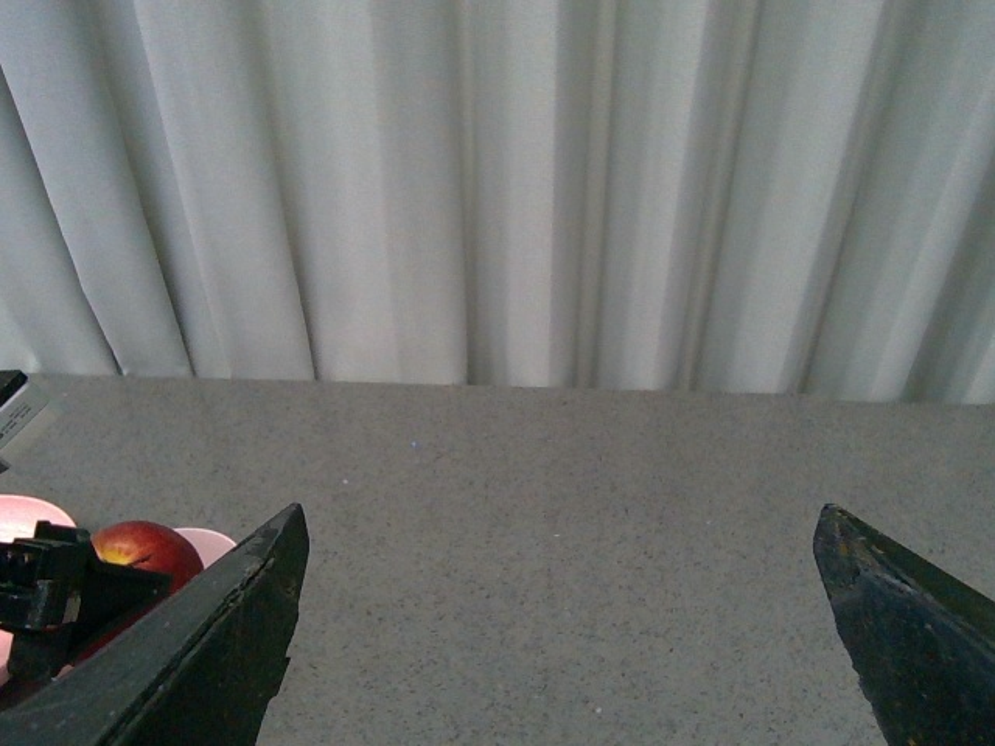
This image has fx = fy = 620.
I can touch the apple near [143, 544] with my fingertips by moving 20.8 cm left, 18.3 cm down and 17.6 cm forward.
